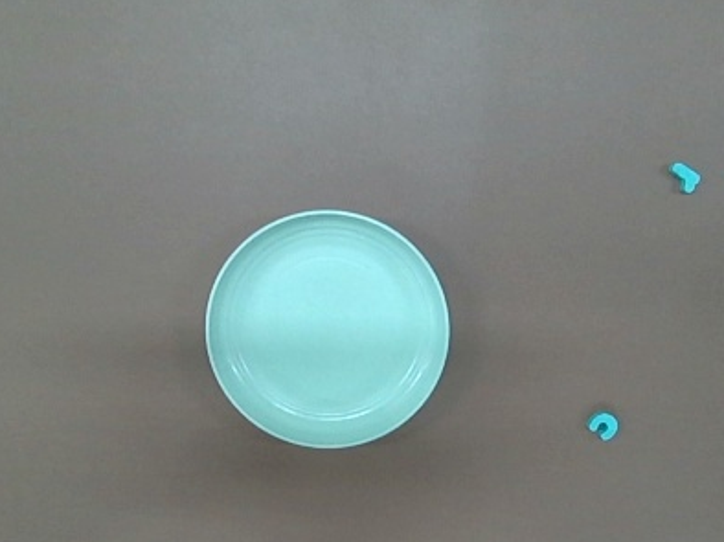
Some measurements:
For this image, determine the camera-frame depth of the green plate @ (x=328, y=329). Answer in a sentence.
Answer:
Relative to the camera, the green plate @ (x=328, y=329) sits at a depth of 59.7 centimeters.
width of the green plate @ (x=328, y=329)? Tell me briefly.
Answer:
For the green plate @ (x=328, y=329), the width is 19.8 centimeters.
